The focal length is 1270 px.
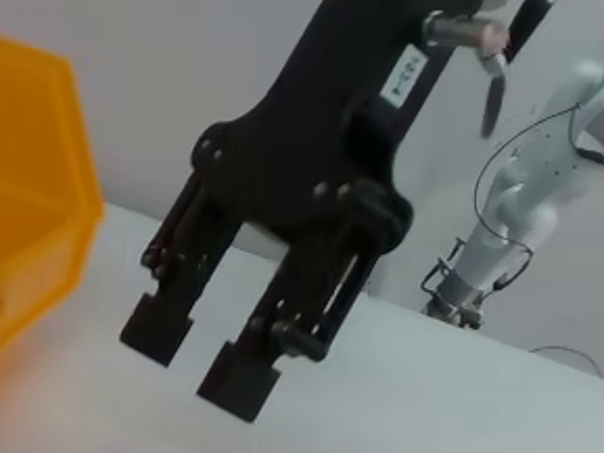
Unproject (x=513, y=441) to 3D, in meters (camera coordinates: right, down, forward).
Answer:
(0.100, 0.103, 0.629)

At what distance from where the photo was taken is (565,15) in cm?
243.9

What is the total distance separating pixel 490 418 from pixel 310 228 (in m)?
0.253

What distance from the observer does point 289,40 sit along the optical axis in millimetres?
809

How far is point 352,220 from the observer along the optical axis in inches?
16.77

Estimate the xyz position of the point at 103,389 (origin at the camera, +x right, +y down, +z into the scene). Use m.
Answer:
(-0.082, 0.068, 0.526)

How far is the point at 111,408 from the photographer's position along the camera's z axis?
0.511m

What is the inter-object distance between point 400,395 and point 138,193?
27.4cm

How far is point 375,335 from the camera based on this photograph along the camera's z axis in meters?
0.719

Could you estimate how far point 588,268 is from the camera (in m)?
2.471

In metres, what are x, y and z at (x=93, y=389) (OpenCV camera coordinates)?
(-0.086, 0.068, 0.522)

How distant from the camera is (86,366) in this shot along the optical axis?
0.544 m

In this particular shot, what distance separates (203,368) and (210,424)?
0.195 feet

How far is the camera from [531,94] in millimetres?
2477

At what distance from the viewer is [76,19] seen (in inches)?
32.16

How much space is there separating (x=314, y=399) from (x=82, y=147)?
160mm

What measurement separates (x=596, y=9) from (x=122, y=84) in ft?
5.794
